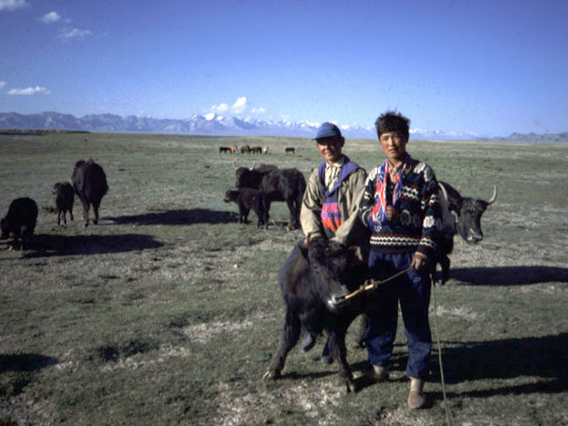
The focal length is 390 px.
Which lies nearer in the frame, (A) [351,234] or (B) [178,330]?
(A) [351,234]

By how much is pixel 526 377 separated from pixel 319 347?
211 cm

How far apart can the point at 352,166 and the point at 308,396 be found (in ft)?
7.14

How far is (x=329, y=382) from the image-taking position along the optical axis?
150 inches

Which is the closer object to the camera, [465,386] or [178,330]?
[465,386]

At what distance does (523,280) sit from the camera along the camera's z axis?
691 cm

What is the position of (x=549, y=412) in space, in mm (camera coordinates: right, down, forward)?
(2309, 1728, 3329)

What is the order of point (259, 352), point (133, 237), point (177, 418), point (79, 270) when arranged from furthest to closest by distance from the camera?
point (133, 237), point (79, 270), point (259, 352), point (177, 418)

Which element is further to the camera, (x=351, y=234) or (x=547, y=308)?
(x=547, y=308)

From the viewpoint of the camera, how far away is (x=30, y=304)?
5674mm

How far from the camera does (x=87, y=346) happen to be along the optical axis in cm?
437

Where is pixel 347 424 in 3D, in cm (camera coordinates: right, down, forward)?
(53, 176, 321)

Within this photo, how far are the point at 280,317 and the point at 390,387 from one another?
1.98 m

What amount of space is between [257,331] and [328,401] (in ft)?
5.02

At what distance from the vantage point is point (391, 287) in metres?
3.41

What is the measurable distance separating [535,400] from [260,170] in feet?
36.7

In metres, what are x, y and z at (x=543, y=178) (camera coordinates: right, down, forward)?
(15.87, -2.09, 23.42)

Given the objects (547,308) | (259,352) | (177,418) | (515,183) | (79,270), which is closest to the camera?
(177,418)

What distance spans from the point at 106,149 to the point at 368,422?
4585cm

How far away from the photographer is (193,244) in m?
9.00

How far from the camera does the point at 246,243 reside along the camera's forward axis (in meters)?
9.22

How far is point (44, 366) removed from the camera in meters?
4.03

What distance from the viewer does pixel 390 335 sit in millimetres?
3587
